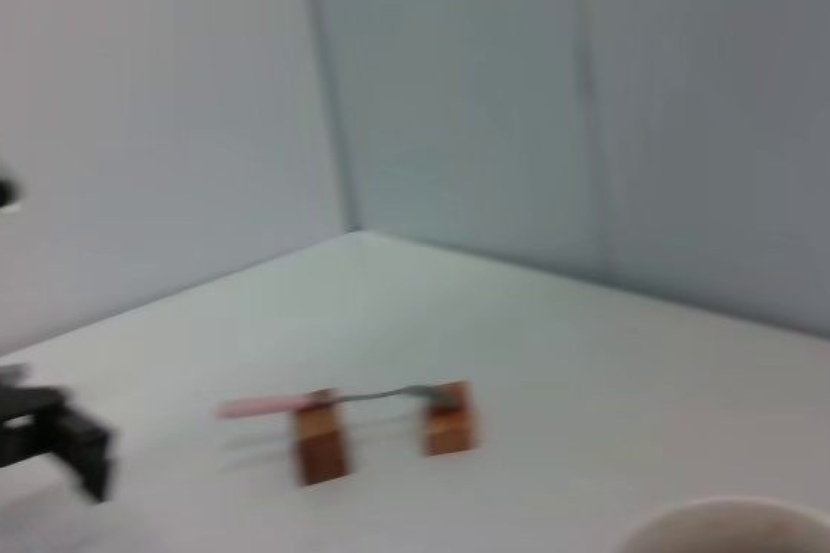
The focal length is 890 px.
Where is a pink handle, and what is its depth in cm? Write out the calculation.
Location: (272, 405)
Edges: (218, 410), (317, 400)
Span in the image = sqrt((317 - 218)^2 + (410 - 400)^2) = 100 px
Physical span: about 6.3 cm
Distance = focal length * physical span / span in the image = 890 * 6.3 / 100 = 56.1 cm
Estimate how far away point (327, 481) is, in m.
0.526
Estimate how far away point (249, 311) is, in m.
0.851
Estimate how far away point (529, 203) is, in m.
0.798
